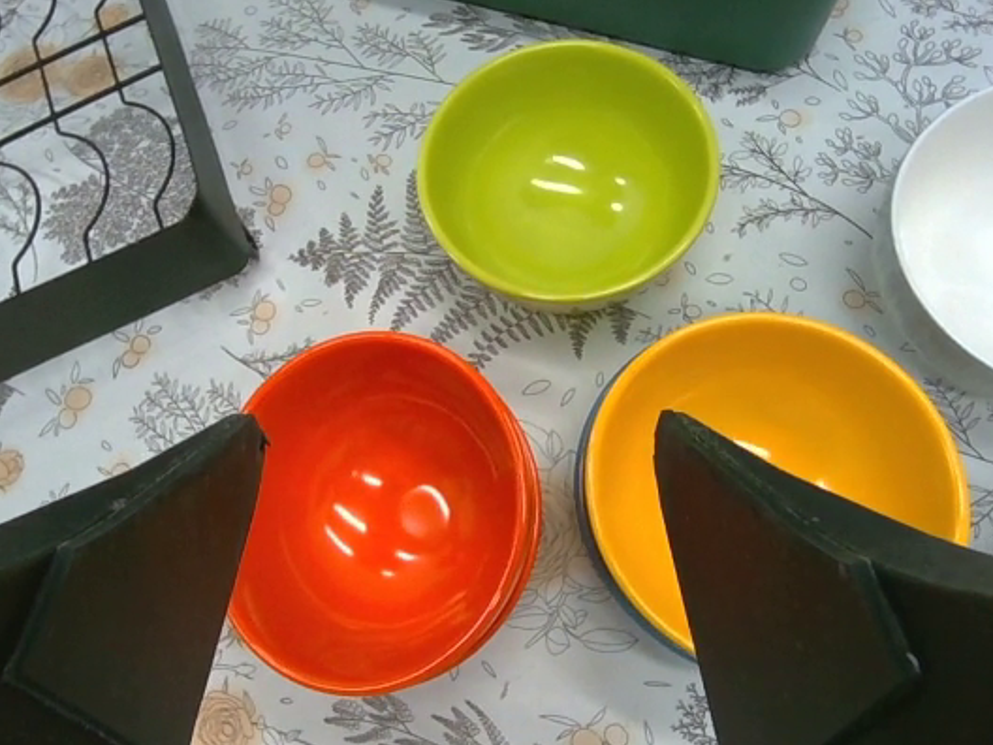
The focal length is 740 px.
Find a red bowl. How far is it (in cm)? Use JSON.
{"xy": [390, 533], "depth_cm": 26.9}
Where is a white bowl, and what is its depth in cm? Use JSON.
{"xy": [978, 190], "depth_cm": 30.2}
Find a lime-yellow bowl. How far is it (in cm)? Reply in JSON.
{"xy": [568, 166], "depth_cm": 30.7}
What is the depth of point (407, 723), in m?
0.273
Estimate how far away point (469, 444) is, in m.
0.270
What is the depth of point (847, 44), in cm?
34.0
